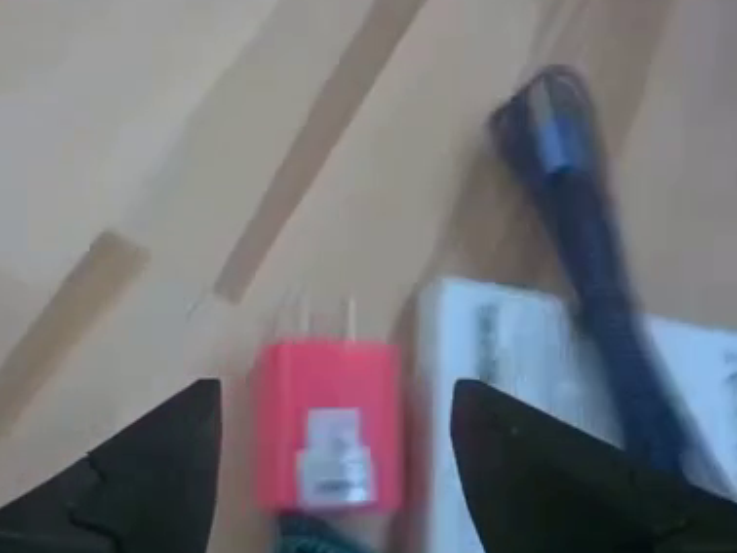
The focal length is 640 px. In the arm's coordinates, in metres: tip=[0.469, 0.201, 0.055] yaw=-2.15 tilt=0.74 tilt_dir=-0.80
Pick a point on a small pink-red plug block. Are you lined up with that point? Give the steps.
Small pink-red plug block: at (324, 423)
Where the gripper would land if lowered vertically: (292, 431)
Gap right in the picture ≈ 0.007 m
Gap up in the picture ≈ 0.002 m
Picture right, in the arm's axes = (cos(yaw), sin(yaw)) = (cos(-2.15), sin(-2.15)) = (-0.547, -0.837)
Picture up, in the arm's axes = (-sin(yaw), cos(yaw)) = (0.837, -0.547)
Move = gap right * picture right + gap up * picture up = 0.007 * (-0.547, -0.837) + 0.002 * (0.837, -0.547) = (-0.002, -0.007) m
Goal = tip + move = (0.469, 0.201) + (-0.002, -0.007) = (0.467, 0.194) m
Distance to move = sqrt((-0.002)^2 + (-0.007)^2) = 0.007 m
Lined up (within 0.02 m)? 0.007 < 0.02, so yes
